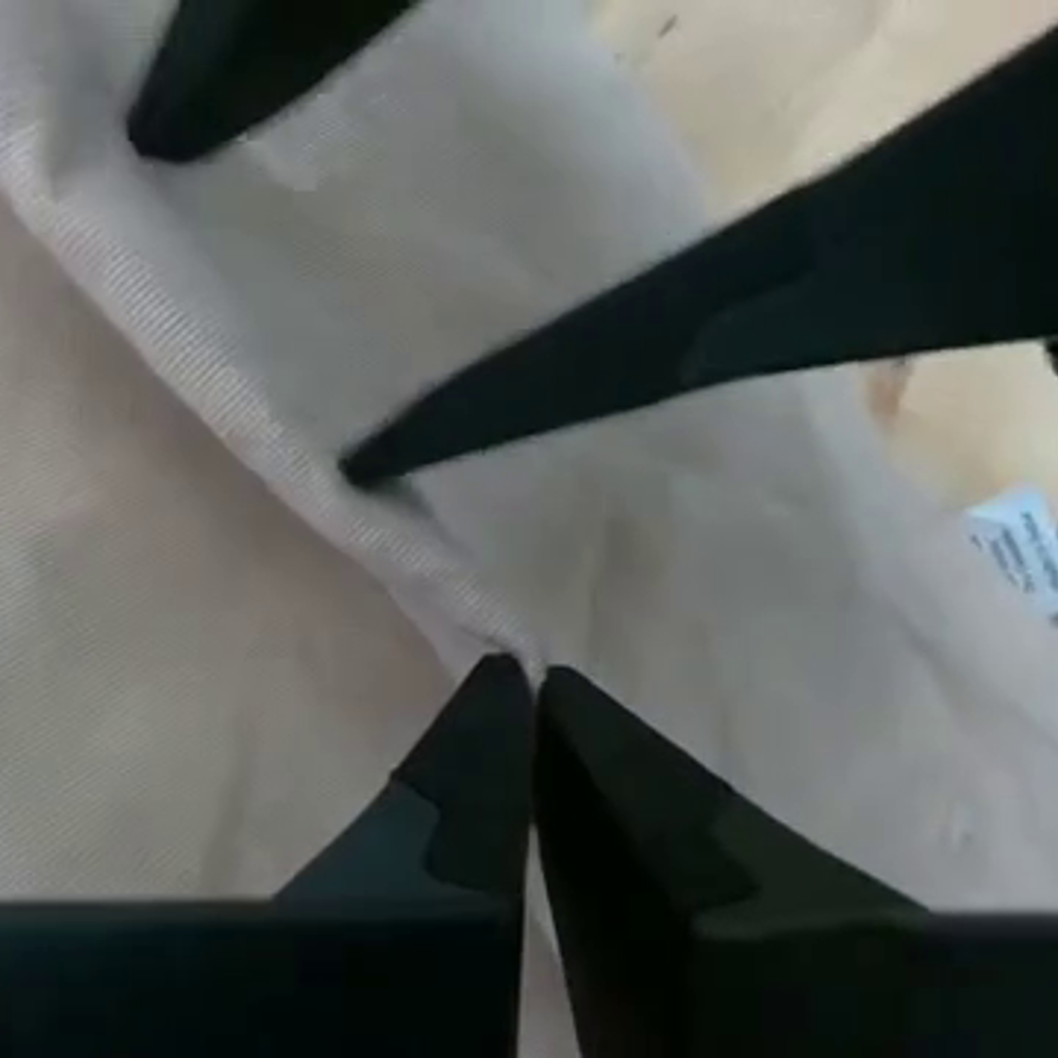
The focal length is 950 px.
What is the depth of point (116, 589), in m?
0.11
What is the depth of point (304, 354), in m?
0.13
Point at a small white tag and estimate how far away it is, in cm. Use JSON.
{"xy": [1012, 524], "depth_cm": 18.1}
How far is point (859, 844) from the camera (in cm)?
15.0
